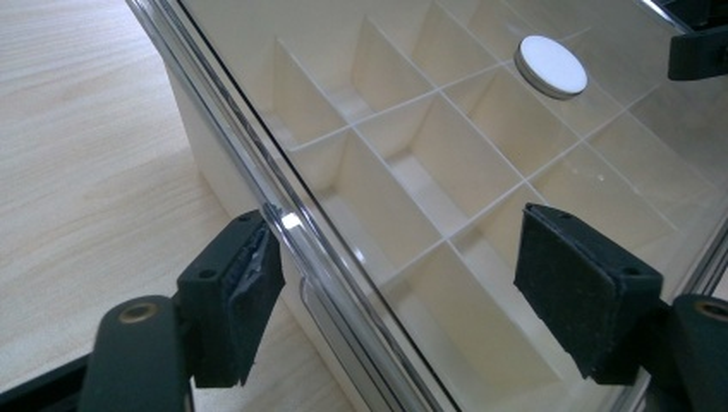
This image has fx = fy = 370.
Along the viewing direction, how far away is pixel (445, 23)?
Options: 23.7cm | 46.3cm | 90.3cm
23.7cm

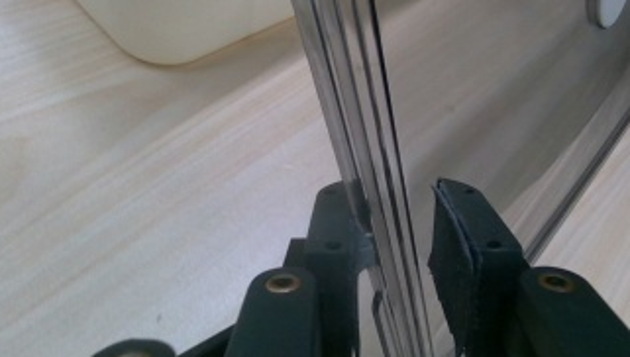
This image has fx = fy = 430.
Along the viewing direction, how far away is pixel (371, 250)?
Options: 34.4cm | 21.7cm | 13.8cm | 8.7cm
8.7cm

